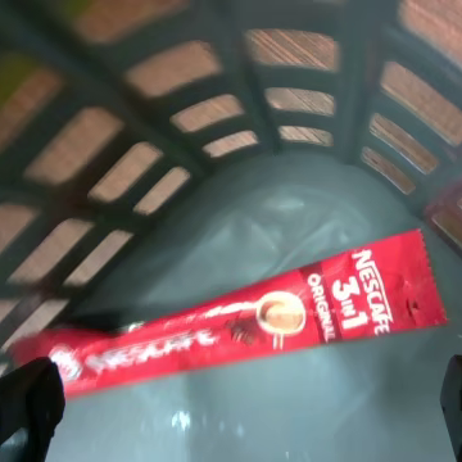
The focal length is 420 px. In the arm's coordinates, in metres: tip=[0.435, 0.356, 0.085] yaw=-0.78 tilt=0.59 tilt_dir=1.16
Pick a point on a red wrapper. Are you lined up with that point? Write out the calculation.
Red wrapper: at (104, 361)
Going straight down, the gripper lands at: (285, 341)
Gap right in the picture ≈ -0.067 m
Gap up in the picture ≈ -0.010 m
Picture right, in the arm's axes = (cos(yaw), sin(yaw)) = (cos(-0.78), sin(-0.78)) = (0.711, -0.703)
Picture up, in the arm's axes = (-sin(yaw), cos(yaw)) = (0.703, 0.711)
Move = gap right · picture right + gap up · picture up = -0.067 · (0.711, -0.703) + (-0.010) · (0.703, 0.711) = (-0.055, 0.040) m
Target = tip + move = (0.435, 0.356) + (-0.055, 0.040) = (0.380, 0.396) m
Length of the move = √((-0.055)² + 0.040²) = 0.068 m
Lined up (within 0.02 m)? 0.068 ≥ 0.02, so no
